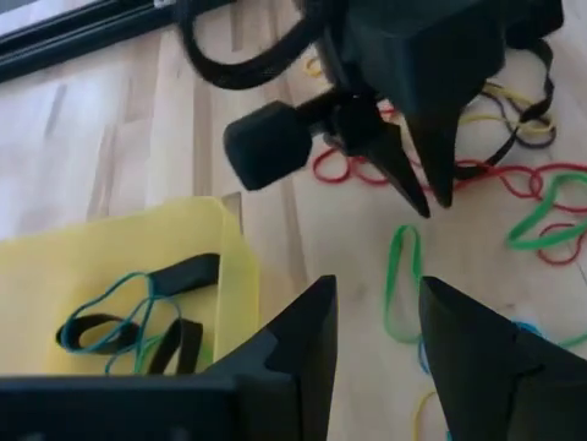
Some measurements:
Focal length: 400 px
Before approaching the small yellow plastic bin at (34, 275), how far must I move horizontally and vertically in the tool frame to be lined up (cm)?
left: 23.5, then down: 7.6

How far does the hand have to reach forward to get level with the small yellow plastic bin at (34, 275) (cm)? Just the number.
15.7

